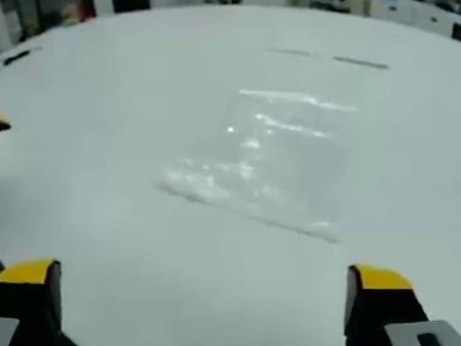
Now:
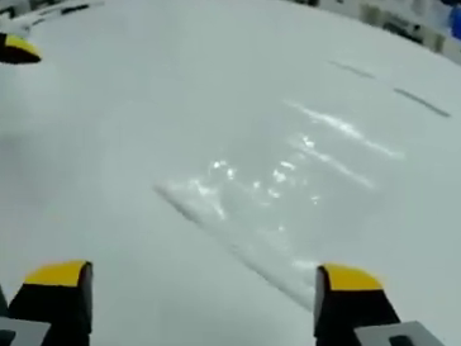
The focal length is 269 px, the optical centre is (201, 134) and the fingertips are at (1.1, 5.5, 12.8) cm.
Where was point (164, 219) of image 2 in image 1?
[173, 206]
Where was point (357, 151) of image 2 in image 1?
[316, 118]
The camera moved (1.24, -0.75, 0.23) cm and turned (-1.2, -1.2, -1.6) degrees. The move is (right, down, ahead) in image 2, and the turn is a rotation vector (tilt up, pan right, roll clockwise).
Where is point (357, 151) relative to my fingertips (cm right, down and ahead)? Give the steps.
Same point in image 1: (316, 118)
Lens distortion: too large to triangulate
Depth ≈ 25.9 cm
Right of the camera ≈ 17.2 cm
Down from the camera ≈ 1.8 cm
From the fingertips = (right, down, depth) - fingertips = (17.2, 1.8, 25.9) - (1.1, 5.5, 12.8) = (16.1, -3.7, 13.1) cm
Between the fingers? no
